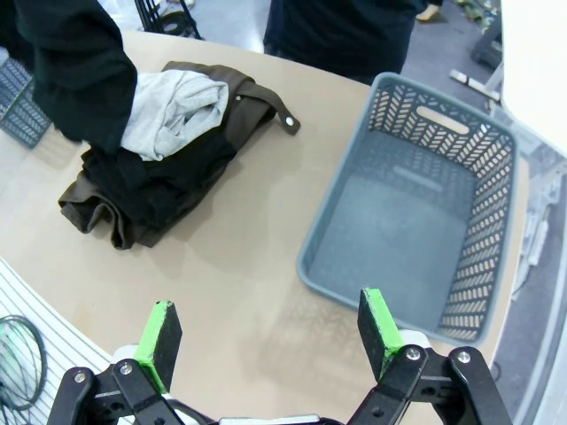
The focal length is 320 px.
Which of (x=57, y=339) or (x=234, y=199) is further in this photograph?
(x=57, y=339)

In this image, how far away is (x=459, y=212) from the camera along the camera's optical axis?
451 mm

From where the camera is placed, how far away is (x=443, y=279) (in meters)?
0.42

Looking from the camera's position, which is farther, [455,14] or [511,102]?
[455,14]

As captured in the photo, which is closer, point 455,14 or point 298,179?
point 298,179

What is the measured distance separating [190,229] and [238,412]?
27.1 centimetres

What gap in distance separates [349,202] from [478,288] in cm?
21.9

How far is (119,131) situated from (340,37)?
1.551ft

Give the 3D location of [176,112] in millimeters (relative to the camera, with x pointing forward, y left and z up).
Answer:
(388, 139, 139)

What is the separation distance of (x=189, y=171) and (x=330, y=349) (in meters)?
0.29

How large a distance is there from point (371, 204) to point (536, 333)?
143.3 cm

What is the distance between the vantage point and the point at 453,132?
0.42m

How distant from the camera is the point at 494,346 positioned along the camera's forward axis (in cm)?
38.3

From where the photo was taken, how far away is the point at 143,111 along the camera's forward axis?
375 mm

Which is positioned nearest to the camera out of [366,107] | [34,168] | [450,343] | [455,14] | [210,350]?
[450,343]

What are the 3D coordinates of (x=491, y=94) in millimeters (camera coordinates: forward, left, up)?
(1567, -1262, 757)

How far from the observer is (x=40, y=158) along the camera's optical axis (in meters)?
0.53

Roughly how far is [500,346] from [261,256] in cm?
136.4

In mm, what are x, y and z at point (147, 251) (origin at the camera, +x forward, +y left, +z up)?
(457, 205, -49)

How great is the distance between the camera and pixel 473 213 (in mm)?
434

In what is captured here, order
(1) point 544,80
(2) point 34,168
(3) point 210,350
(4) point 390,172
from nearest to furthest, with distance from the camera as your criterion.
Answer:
1. (3) point 210,350
2. (4) point 390,172
3. (2) point 34,168
4. (1) point 544,80

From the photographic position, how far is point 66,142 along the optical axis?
53.8cm

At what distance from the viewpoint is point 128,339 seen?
0.41 metres
